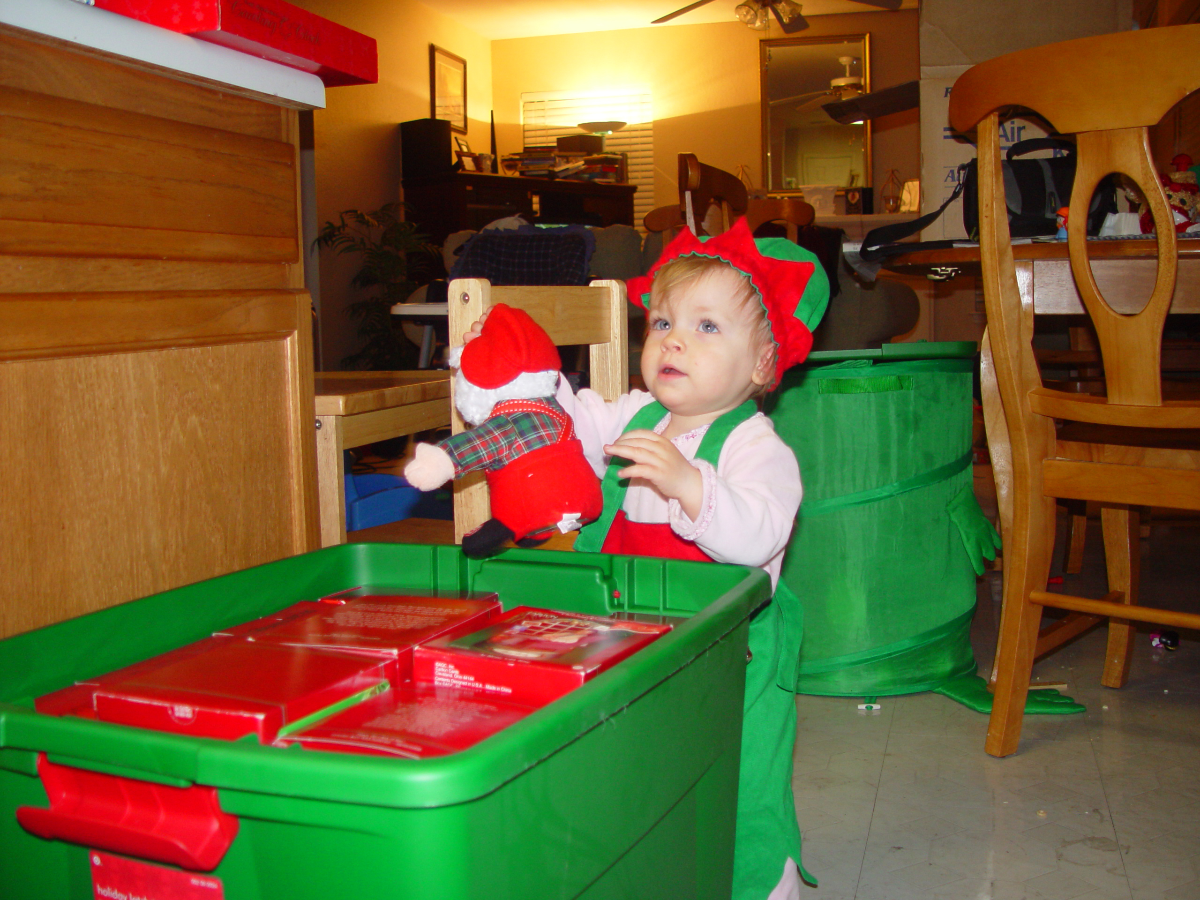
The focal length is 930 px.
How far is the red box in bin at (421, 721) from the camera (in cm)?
56.0
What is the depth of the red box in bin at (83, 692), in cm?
61.1
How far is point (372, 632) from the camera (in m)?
0.724
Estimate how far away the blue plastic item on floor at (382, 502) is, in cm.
184.6
